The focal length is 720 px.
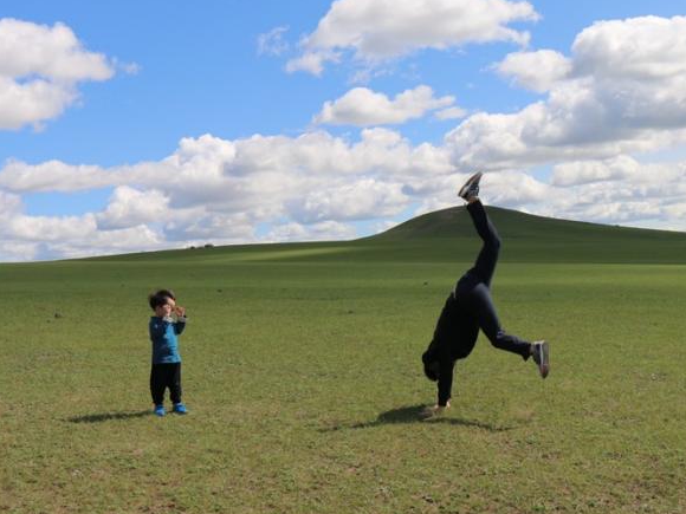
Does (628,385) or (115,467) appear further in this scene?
(628,385)

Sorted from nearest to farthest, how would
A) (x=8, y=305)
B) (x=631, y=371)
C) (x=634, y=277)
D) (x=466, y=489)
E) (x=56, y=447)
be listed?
1. (x=466, y=489)
2. (x=56, y=447)
3. (x=631, y=371)
4. (x=8, y=305)
5. (x=634, y=277)

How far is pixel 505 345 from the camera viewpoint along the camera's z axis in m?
9.10

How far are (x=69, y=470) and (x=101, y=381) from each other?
500 centimetres

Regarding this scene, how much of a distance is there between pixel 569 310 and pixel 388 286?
1117 cm

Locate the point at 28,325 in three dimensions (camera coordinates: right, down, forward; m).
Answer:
(-8.75, 1.91, 20.17)

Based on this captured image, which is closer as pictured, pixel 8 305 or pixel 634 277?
pixel 8 305

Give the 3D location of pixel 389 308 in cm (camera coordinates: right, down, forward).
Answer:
(153, 170, 2329)

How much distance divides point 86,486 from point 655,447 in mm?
6312

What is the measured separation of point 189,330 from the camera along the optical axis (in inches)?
751

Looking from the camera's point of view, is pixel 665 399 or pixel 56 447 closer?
pixel 56 447

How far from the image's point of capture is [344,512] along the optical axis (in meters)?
6.59

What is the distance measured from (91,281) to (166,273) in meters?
7.21

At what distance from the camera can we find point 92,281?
3794 centimetres

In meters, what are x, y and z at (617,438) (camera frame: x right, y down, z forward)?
(3.31, 2.20, 8.58)

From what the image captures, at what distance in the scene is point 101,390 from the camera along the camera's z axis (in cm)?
1206

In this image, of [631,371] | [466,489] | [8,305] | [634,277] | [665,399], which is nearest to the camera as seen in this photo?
[466,489]

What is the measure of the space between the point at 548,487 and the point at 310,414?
394 centimetres

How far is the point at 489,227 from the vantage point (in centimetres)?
938

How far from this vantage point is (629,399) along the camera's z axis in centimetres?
1051

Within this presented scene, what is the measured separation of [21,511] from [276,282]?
2865 cm

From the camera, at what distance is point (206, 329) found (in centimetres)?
1937

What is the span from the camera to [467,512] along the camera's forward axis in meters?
6.59
